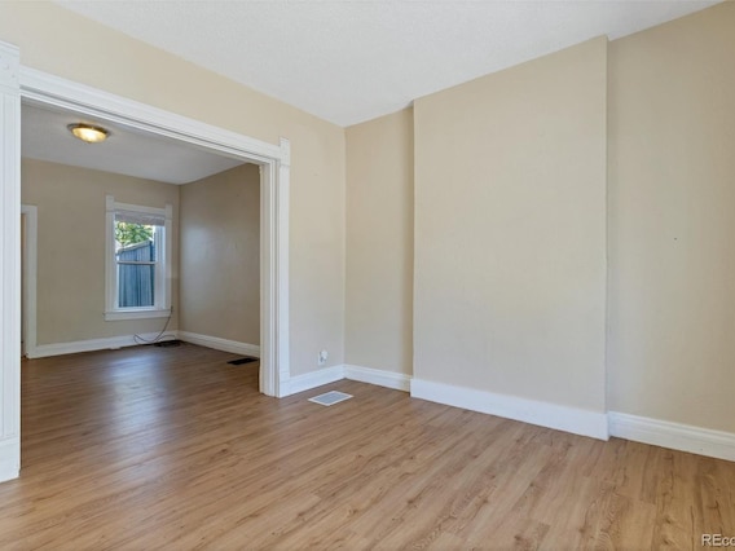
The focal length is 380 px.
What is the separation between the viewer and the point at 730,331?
2.32 metres

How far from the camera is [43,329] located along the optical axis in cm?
549

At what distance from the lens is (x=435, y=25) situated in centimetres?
250

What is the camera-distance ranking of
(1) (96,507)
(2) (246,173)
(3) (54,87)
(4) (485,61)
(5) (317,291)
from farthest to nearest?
(2) (246,173) → (5) (317,291) → (4) (485,61) → (3) (54,87) → (1) (96,507)

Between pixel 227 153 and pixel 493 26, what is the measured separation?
7.35 feet

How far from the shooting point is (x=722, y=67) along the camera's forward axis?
235 centimetres

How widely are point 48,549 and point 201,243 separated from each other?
17.6 feet

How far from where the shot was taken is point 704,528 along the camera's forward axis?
170cm

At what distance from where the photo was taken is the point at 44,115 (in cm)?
389

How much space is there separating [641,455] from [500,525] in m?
1.28

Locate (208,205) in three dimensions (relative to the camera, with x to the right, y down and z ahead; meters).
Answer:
(-2.60, -1.16, 6.33)

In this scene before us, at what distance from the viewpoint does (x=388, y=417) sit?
122 inches

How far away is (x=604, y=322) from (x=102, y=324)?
22.2 feet

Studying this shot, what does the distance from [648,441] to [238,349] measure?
16.2 ft

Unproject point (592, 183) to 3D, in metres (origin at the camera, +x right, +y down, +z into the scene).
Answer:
(1.57, -0.65, 2.67)

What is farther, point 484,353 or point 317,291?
point 317,291

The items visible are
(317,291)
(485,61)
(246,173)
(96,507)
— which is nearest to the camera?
(96,507)

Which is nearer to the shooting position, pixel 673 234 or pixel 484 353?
pixel 673 234

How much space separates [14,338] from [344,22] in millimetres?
2696

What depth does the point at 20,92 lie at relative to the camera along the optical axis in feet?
7.07

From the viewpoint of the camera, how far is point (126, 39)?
2597 millimetres

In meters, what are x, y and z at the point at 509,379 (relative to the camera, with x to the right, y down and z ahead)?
(1.13, 0.83, 3.05)
